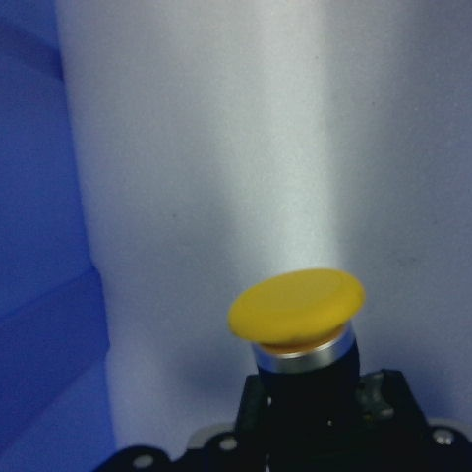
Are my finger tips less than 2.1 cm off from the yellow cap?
no
